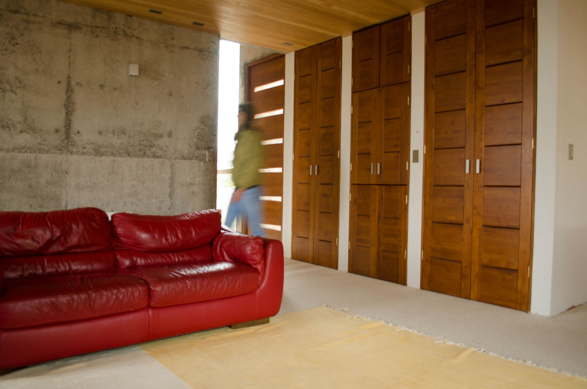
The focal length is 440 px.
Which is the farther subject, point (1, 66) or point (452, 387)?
point (1, 66)

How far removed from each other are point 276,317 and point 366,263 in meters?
1.96

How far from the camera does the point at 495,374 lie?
8.28 feet

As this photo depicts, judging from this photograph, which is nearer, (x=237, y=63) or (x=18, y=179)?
(x=18, y=179)

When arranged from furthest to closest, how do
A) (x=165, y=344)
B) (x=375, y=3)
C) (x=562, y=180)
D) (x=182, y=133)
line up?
(x=182, y=133)
(x=375, y=3)
(x=562, y=180)
(x=165, y=344)

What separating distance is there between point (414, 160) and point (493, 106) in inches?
37.4

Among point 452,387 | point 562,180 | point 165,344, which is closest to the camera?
point 452,387

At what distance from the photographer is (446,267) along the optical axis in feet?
14.4

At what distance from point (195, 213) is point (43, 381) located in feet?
5.95

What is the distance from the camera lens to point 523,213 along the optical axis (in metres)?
3.81

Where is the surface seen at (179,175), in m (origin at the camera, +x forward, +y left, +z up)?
(5.28, 1.36, 0.23)

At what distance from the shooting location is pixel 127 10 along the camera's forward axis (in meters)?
4.79

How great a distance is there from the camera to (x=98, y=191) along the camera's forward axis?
4762 mm

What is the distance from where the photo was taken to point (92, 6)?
4.70m

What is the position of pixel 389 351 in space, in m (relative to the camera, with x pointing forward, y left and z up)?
(2.84, -0.62, -1.00)

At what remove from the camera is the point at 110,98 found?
483cm

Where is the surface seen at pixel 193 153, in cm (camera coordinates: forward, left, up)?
(540, 122, 50)

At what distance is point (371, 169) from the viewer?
512 cm

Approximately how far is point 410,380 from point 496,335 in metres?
1.15

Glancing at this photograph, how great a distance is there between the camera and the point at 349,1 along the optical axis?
14.7 feet

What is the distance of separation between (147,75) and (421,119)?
3.10 meters

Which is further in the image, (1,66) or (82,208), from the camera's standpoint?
(1,66)

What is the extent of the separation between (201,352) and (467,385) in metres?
1.56
